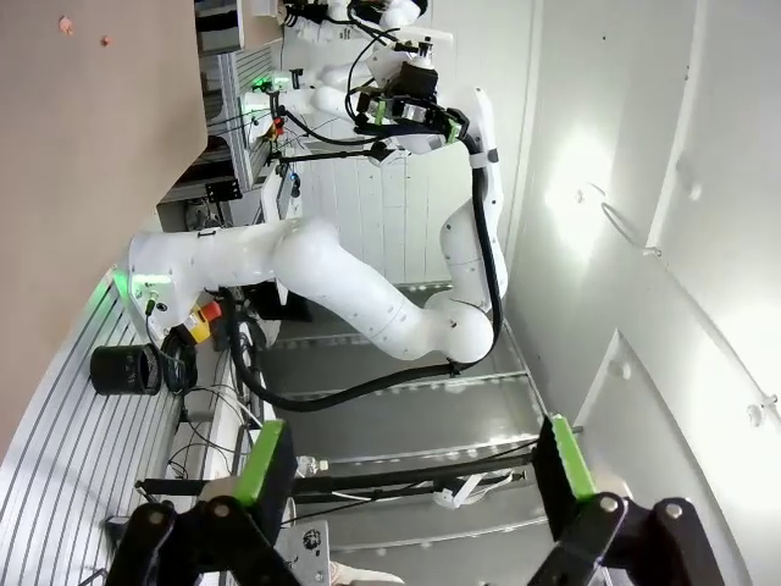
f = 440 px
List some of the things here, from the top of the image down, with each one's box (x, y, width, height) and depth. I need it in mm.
- small pink object: [59, 16, 14, 19], 295 mm
- metal bracket: [205, 178, 38, 25], 1750 mm
- black cylindrical cup: [90, 344, 71, 52], 583 mm

